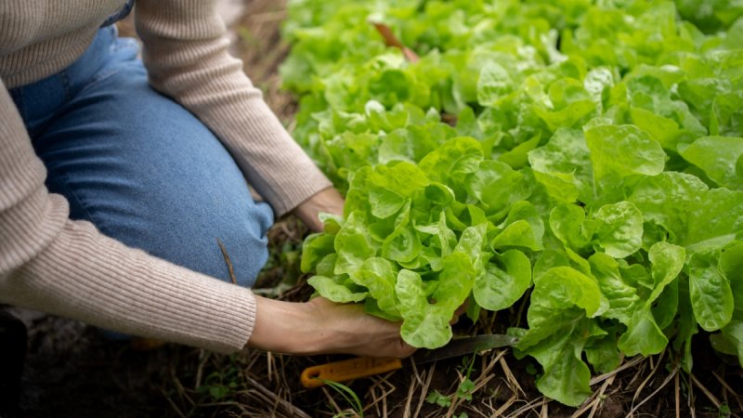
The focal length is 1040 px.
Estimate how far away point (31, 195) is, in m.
1.012
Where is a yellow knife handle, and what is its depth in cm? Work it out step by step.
Location: (347, 370)
Edge pixels: (301, 378), (401, 361)
Size in the image = sqrt((401 - 301)^2 + (378 - 361)^2) = 101 px
Actual size: about 11.3 cm
Depth = focal length * actual size / size in the image = 1040 * 11.3 / 101 = 116.4 cm
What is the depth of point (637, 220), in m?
1.096
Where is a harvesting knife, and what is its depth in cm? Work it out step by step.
Location: (396, 363)
Edge pixels: (301, 378), (514, 337)
Size in the image = sqrt((514 - 301)^2 + (378 - 337)^2) = 217 px
Actual size: about 24.1 cm
Depth = focal length * actual size / size in the image = 1040 * 24.1 / 217 = 115.5 cm
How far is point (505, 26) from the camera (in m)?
1.541
